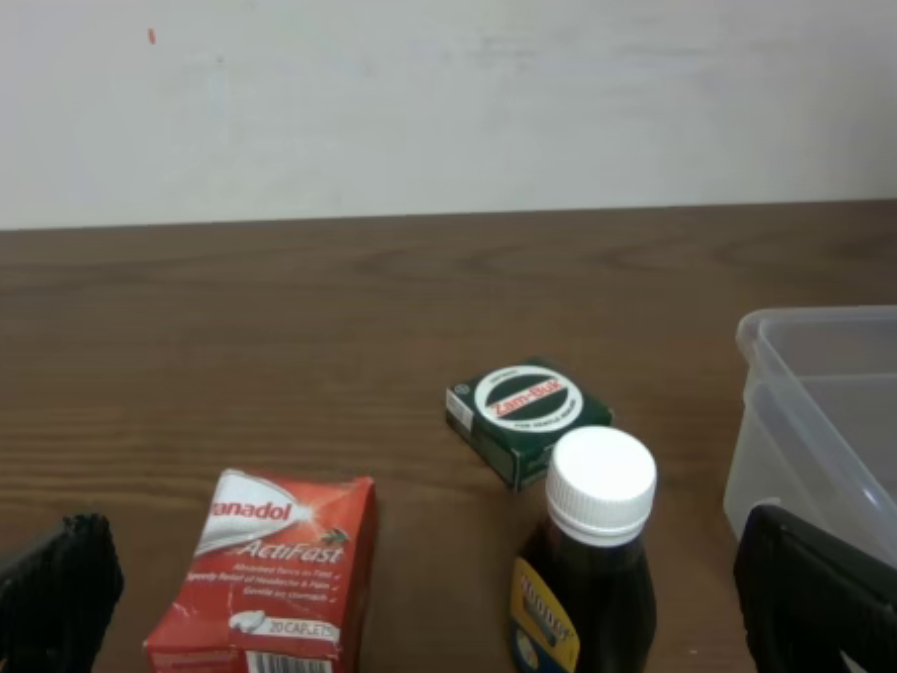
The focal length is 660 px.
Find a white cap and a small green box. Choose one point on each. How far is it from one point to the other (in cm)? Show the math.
White cap: at (601, 484), depth: about 18.1 cm
Small green box: at (520, 405), depth: about 34.3 cm
Difference across the image: about 0.5 cm
Depth difference = 34.3 - 18.1 = 16.2 cm
Total distance = sqrt(difference across the image^2 + depth difference^2) = sqrt(0.5^2 + 16.2^2) = 16.2 cm
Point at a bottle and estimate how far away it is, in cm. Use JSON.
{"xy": [582, 607], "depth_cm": 19.8}
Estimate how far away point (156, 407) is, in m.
0.396
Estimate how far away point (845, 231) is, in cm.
56.1
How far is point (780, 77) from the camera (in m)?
0.554
